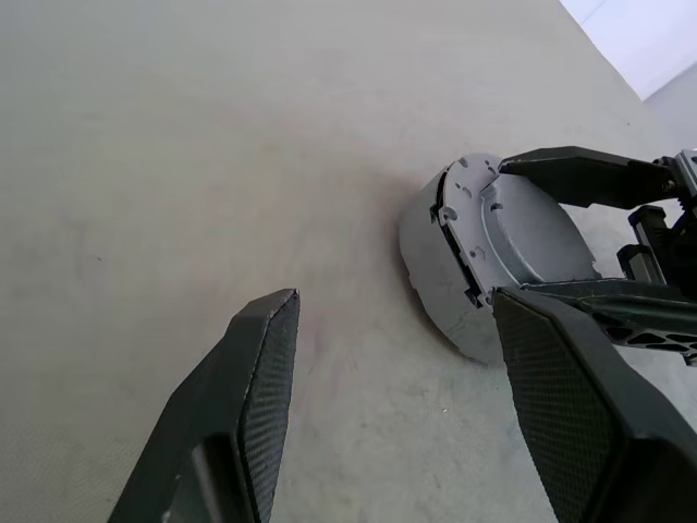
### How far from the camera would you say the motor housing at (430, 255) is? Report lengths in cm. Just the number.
16.4

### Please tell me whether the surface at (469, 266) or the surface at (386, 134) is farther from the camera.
surface at (386, 134)

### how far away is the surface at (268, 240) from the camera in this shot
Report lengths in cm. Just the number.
15.6

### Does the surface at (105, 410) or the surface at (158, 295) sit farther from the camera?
surface at (158, 295)

